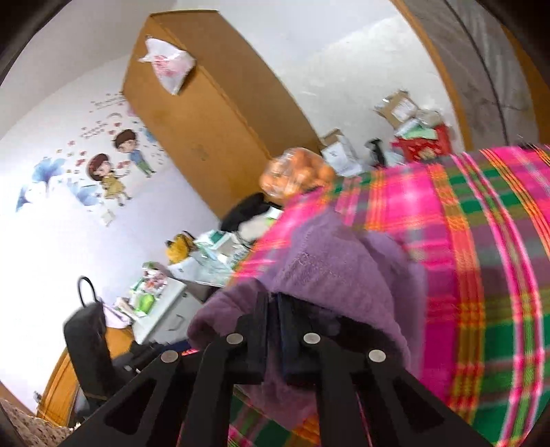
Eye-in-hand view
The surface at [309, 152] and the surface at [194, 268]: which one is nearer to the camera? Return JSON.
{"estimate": "surface at [309, 152]"}

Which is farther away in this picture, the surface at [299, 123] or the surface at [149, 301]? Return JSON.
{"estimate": "surface at [299, 123]"}

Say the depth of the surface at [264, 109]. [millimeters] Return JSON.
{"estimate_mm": 988}

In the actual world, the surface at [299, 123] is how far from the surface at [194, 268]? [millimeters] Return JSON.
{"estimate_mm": 1109}

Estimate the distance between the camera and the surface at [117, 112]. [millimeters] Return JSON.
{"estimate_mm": 1086}

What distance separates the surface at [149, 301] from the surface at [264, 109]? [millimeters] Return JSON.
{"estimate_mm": 1239}

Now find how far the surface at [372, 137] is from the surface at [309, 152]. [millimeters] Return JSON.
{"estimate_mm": 689}

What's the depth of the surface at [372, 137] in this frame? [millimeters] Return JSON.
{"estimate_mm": 1118}

